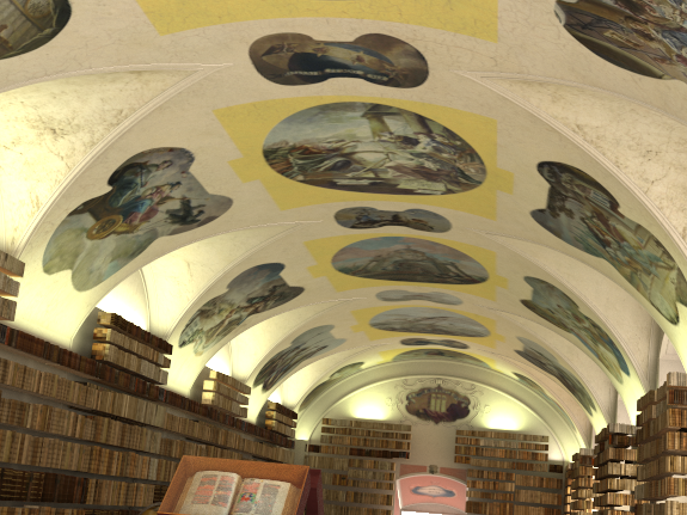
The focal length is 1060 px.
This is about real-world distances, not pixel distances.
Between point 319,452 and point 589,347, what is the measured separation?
16471mm

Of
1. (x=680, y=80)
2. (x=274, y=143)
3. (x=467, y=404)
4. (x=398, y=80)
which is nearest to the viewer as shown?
(x=680, y=80)

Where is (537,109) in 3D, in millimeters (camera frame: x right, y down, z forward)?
(2597, -1988, 14198)

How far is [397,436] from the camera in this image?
1557 inches

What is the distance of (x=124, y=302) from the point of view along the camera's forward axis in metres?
22.5

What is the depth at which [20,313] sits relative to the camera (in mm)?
17482

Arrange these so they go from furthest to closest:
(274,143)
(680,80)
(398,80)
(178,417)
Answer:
(178,417) → (274,143) → (398,80) → (680,80)

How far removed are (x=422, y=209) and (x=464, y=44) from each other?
8055 millimetres

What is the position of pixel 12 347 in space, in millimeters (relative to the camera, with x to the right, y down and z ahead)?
(-5017, 1358, 16071)

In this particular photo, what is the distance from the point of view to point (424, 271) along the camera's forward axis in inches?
1040

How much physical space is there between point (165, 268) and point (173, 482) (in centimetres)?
1380

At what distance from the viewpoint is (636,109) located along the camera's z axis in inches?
534

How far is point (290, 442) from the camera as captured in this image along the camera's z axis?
125 feet

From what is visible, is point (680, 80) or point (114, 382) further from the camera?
point (114, 382)

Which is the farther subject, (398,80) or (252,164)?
(252,164)

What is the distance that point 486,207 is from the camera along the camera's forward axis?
64.4 feet

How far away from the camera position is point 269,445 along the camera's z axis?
1420 inches

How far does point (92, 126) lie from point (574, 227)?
8.21 m

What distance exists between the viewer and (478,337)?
3431 cm

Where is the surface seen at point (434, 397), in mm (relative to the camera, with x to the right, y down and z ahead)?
(3468, 5339, 40503)

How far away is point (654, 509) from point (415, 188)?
7.12m

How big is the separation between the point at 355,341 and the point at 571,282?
14302mm

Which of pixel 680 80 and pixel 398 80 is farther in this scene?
pixel 398 80
